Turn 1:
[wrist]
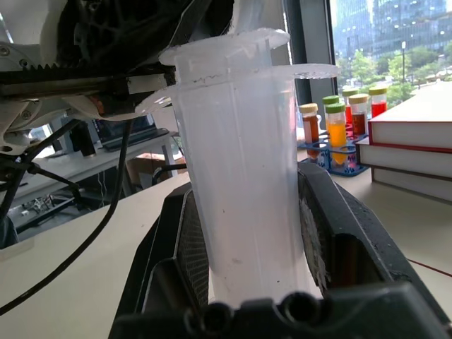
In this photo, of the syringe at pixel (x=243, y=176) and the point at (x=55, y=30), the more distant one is the point at (x=55, y=30).
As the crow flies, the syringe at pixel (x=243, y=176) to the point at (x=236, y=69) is 29 mm.
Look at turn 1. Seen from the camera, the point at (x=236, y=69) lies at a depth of 73 mm.
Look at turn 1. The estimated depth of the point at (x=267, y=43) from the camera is 74 mm.
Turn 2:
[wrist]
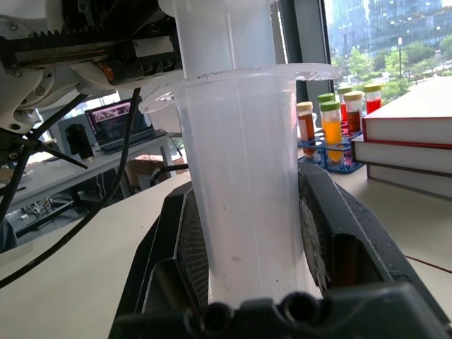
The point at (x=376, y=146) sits 397 mm from the camera.
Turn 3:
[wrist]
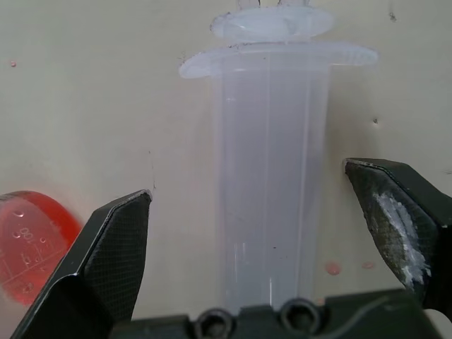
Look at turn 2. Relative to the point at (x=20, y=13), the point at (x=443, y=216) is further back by 188 mm.
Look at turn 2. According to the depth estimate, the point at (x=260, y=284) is 87 mm from the camera.
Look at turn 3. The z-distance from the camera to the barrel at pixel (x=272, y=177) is 86 mm.
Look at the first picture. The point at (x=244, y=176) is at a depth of 77 mm.
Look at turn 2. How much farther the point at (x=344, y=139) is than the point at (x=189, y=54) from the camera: 470 mm.
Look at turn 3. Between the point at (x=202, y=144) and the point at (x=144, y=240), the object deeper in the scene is the point at (x=202, y=144).
